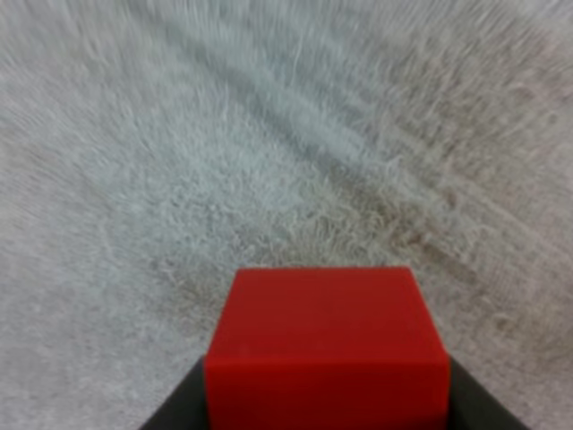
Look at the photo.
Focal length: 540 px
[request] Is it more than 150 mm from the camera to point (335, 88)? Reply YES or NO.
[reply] YES
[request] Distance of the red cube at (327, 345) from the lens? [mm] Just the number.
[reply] 89
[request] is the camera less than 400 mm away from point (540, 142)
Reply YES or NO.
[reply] YES
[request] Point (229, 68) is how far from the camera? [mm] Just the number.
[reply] 199
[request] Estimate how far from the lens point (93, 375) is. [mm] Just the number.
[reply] 226
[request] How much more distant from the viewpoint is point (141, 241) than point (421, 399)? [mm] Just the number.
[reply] 127
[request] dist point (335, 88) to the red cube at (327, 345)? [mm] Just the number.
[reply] 133
